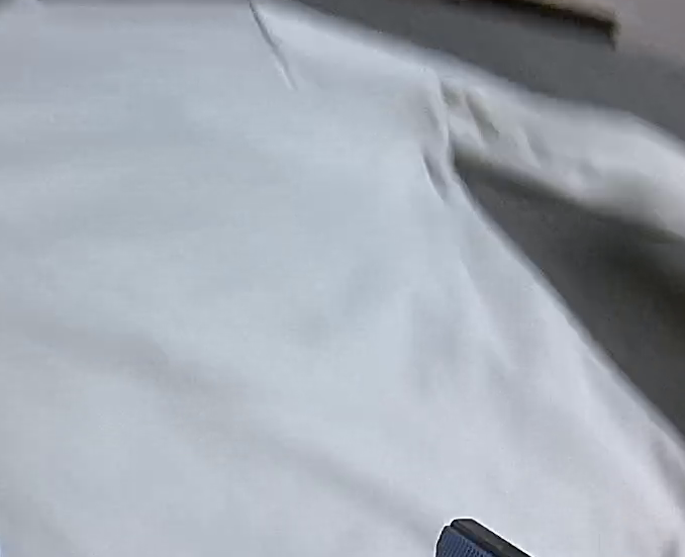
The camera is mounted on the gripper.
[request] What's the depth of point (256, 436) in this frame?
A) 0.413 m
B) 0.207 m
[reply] B
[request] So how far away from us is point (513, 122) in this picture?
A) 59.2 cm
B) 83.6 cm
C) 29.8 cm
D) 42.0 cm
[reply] D
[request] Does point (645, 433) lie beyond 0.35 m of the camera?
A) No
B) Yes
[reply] A
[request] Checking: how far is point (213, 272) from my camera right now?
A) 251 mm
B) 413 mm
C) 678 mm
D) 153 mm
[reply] A
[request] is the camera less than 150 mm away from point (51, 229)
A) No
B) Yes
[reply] A
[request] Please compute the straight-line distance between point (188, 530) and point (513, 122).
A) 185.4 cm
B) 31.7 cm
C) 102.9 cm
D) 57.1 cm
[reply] B
